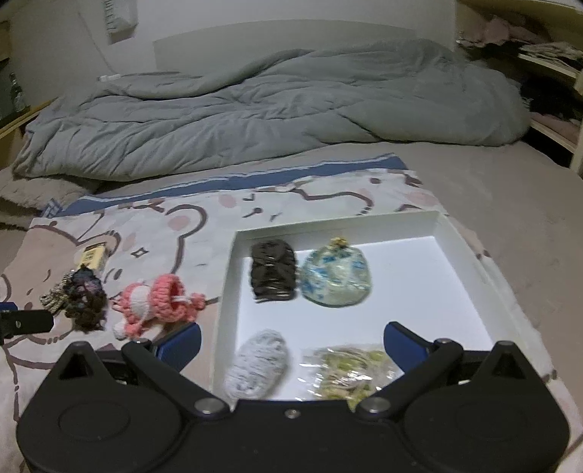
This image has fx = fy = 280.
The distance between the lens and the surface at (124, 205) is 21.2 in.
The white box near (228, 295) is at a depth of 12.8 in.
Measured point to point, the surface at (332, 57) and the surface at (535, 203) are 31.8 in apart.
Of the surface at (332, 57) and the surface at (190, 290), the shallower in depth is the surface at (190, 290).
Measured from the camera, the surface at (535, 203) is 19.1 in away.
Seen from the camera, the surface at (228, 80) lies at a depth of 35.2 in.
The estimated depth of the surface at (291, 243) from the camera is 16.1 in.
